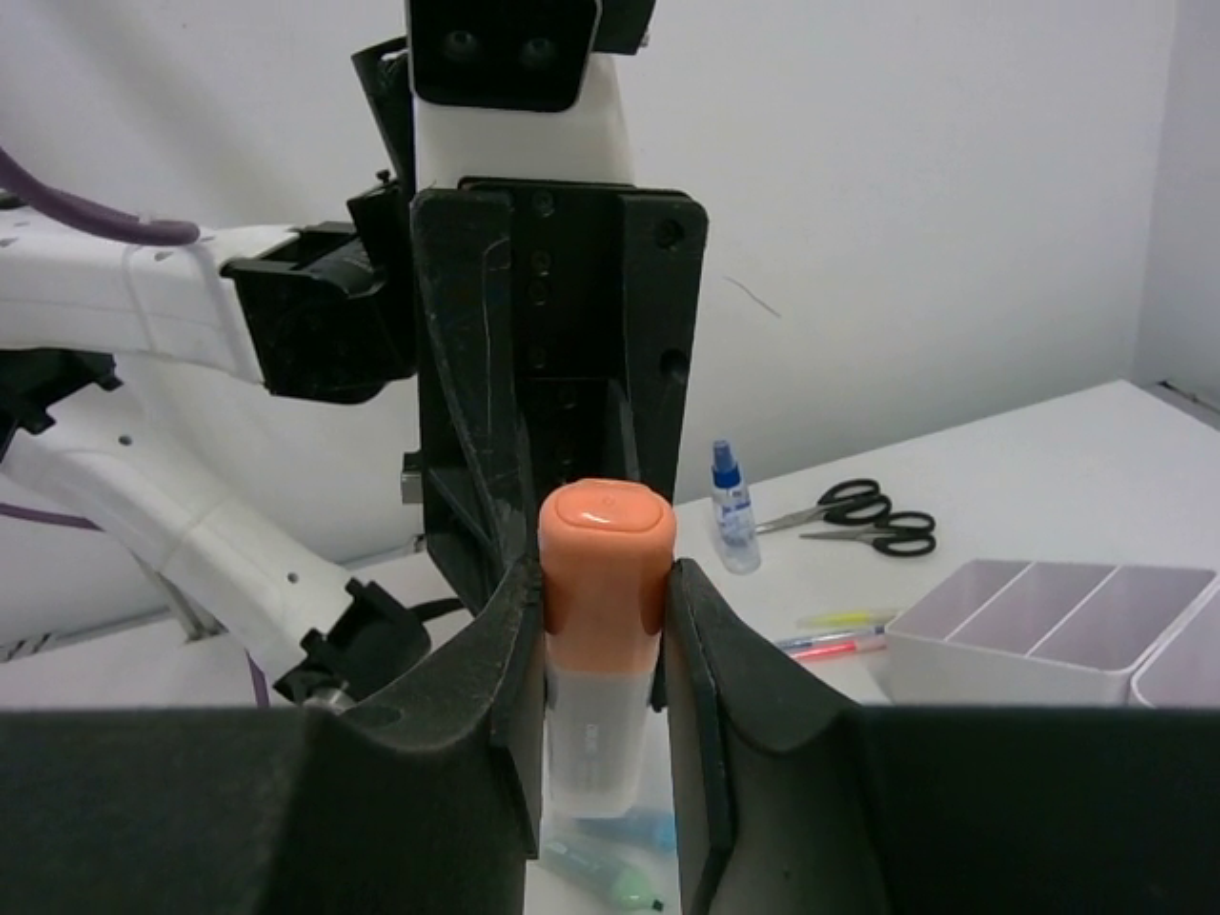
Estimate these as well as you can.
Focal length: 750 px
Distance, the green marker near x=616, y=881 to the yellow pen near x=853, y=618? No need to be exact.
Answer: Approx. 26 centimeters
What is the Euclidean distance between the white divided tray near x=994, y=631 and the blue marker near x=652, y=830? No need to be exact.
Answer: Approx. 24 centimeters
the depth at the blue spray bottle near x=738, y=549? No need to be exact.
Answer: Approx. 65 centimeters
